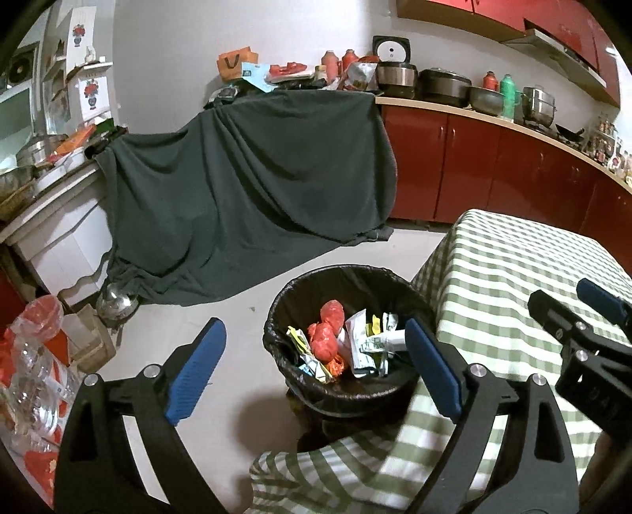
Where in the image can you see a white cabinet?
(59, 240)

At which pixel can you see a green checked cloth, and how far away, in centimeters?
[505,276], 25.2 centimeters

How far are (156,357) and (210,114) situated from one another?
1321 mm

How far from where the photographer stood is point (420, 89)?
3.840 feet

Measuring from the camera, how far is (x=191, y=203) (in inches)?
48.67

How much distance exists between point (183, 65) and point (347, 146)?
1.710 meters

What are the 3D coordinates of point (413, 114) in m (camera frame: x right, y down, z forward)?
(0.492, -0.715, 1.011)

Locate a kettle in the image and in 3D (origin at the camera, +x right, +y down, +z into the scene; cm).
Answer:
[114,302], at (-99.5, 23.0, 88.1)

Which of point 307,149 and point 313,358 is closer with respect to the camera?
point 313,358

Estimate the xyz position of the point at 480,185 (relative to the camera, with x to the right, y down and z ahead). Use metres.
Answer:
(0.947, -0.407, 1.137)

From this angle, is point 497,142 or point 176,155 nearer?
point 497,142

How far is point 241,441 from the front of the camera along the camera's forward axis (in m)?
0.573

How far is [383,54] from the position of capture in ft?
3.770

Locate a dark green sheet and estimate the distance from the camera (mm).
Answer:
[252, 189], 1346 mm

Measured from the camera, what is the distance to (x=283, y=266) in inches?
48.36

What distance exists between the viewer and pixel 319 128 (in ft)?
3.726

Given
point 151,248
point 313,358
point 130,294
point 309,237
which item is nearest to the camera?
point 313,358

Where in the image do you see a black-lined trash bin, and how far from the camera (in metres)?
[276,316], 0.324 metres

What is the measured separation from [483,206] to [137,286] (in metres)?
1.978

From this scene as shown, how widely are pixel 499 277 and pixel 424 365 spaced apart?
10.10 inches

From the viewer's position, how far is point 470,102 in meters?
0.981

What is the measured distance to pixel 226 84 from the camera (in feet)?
4.163
